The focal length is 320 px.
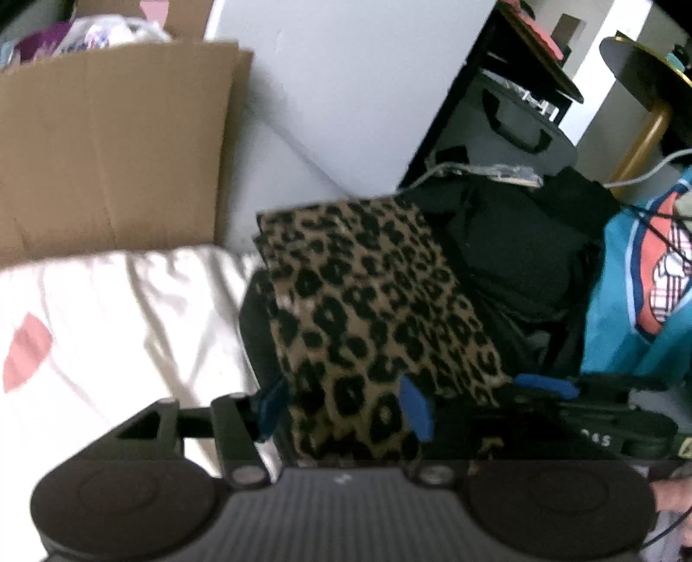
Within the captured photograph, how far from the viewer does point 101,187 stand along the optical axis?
0.197 m

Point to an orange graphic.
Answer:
(645, 303)

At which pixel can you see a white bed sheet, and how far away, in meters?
[108, 324], 0.210 meters

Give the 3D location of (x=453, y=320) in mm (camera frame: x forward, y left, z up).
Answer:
(266, -94, -18)

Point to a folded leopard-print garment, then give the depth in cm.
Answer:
(368,302), 21.4 cm

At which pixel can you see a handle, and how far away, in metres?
[513, 139], 0.476 metres

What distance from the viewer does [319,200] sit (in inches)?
12.92

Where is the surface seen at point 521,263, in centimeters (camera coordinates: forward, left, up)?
(33.5, -21.1, 4.5)

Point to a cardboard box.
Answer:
(108, 151)

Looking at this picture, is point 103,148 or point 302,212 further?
point 302,212

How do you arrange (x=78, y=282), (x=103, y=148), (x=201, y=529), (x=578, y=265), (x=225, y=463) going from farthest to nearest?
1. (x=578, y=265)
2. (x=78, y=282)
3. (x=103, y=148)
4. (x=225, y=463)
5. (x=201, y=529)

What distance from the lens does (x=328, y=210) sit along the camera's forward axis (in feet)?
0.937

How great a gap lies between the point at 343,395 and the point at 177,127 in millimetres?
226

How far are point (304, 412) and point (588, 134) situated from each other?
195.3 cm

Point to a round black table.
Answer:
[649, 73]

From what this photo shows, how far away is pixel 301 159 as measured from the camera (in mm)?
283

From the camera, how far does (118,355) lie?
200mm

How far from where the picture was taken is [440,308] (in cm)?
26.6

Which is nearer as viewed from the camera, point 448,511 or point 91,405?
point 448,511

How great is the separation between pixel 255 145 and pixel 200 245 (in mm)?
113

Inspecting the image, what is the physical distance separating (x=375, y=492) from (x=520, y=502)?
0.095 ft

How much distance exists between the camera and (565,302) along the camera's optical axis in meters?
0.283

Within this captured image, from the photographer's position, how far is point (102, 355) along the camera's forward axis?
19.7 cm
